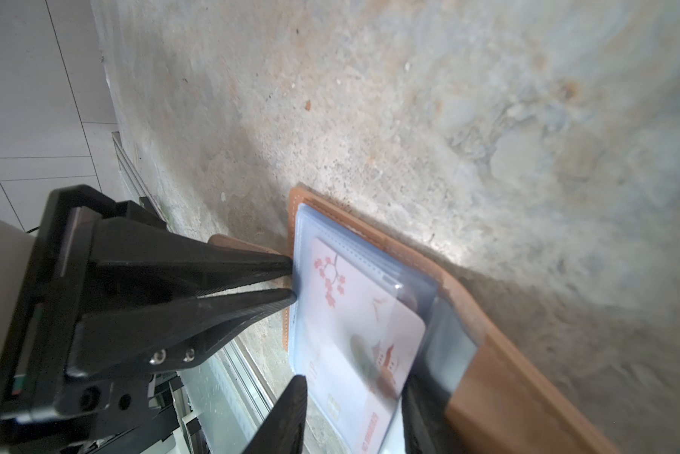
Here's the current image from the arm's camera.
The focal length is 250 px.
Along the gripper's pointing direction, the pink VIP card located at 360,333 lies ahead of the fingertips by 2 cm.
